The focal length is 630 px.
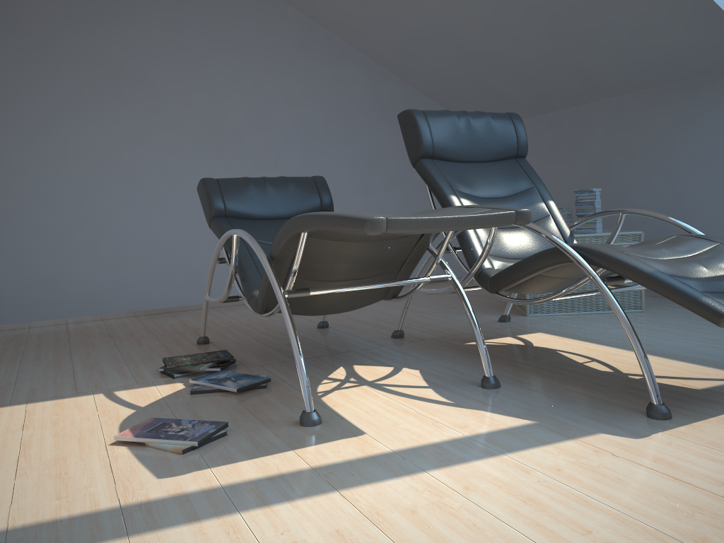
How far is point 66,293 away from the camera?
15.6 feet

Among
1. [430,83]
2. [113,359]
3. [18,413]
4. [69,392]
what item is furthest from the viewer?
[430,83]

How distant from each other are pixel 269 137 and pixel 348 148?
0.76 m

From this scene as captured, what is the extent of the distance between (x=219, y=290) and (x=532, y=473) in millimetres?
3984

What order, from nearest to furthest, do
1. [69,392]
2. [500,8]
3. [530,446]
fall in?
1. [530,446]
2. [69,392]
3. [500,8]

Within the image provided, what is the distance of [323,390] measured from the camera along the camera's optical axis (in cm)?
254

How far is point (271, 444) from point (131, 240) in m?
3.43

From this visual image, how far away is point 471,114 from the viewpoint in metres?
3.43

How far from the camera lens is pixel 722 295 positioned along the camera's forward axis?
2.03 m

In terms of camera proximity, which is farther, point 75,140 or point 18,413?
point 75,140

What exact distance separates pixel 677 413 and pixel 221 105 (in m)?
4.24

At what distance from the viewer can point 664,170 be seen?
14.6ft

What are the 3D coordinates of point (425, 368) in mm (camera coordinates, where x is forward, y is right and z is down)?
(2826, 285, 435)

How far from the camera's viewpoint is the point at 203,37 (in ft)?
16.7

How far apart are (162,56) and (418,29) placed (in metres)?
2.04

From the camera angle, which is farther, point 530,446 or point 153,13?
point 153,13

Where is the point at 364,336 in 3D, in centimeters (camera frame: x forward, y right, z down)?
(365, 1, 38)

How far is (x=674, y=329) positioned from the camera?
338cm

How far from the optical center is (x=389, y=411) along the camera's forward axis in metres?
2.23

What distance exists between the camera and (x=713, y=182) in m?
4.12

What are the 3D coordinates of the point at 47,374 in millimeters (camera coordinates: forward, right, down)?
(3087, -1551, 507)

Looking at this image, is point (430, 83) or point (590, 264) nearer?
point (590, 264)

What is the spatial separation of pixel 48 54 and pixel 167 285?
191cm
